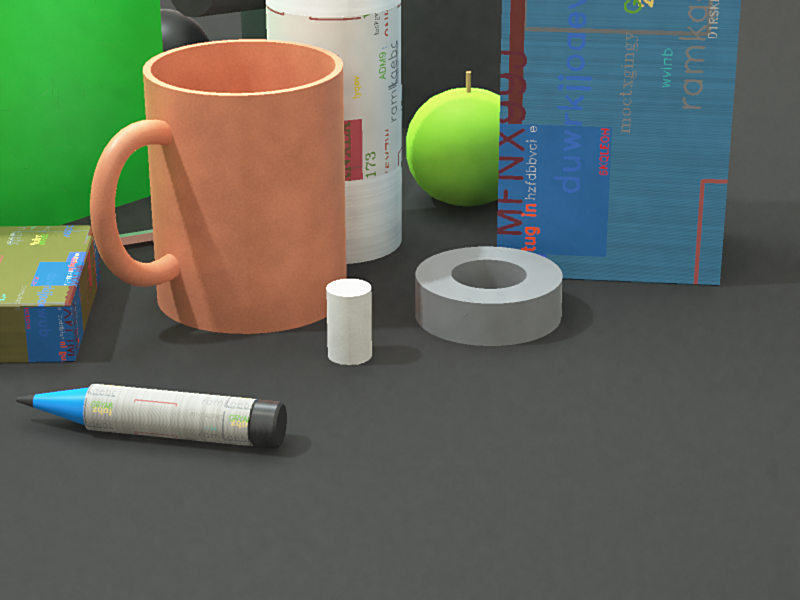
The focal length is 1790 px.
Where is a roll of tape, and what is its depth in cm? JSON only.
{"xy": [488, 296], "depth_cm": 73.4}
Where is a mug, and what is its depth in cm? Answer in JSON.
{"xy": [236, 185], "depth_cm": 72.0}
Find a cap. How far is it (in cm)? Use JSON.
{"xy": [349, 321], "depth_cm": 71.0}
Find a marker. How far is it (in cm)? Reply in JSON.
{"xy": [168, 414], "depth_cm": 65.2}
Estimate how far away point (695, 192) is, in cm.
77.4
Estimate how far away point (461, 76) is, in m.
0.99
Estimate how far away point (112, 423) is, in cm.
65.7
